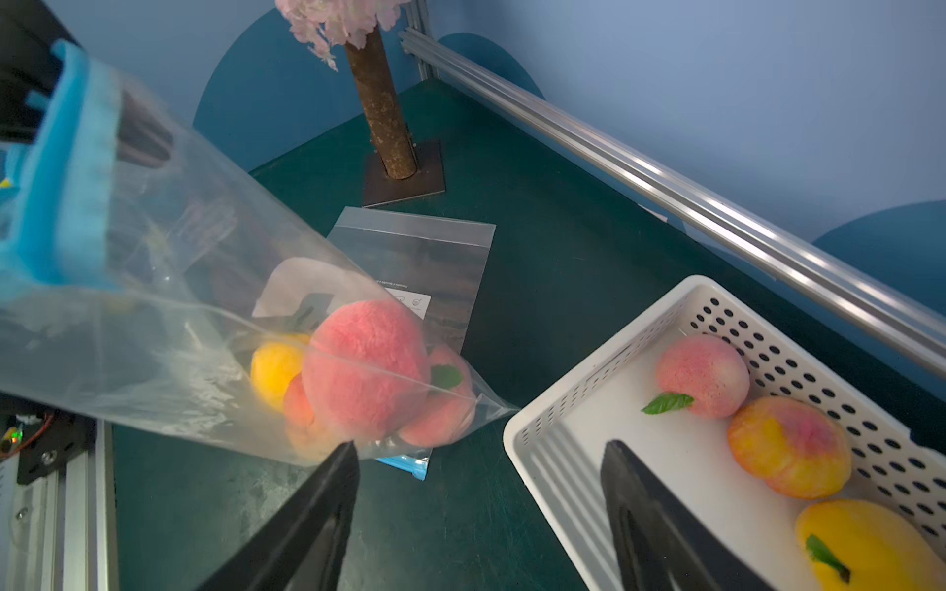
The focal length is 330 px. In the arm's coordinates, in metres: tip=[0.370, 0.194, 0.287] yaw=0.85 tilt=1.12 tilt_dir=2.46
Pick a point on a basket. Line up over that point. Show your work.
Basket: pixel (537, 425)
Where the gripper would land: (498, 524)
Offset right in the picture ≈ 0.040 m
Offset up in the picture ≈ 0.067 m
Picture right, in the arm's axes = (cos(yaw), sin(yaw)) = (cos(0.85), sin(0.85)) = (0.660, 0.751)
Picture up, in the arm's axes = (-sin(yaw), cos(yaw)) = (-0.751, 0.660)
Move = offset right * picture right + offset up * picture up = 0.040 * (0.660, 0.751) + 0.067 * (-0.751, 0.660) = (-0.024, 0.074) m
New position = tip + move = (0.370, 0.194) + (-0.024, 0.074) = (0.346, 0.268) m
Length of the move = sqrt((-0.024)^2 + 0.074^2) = 0.078 m
Lined up already (within 0.02 m)? 0.078 >= 0.02, so no
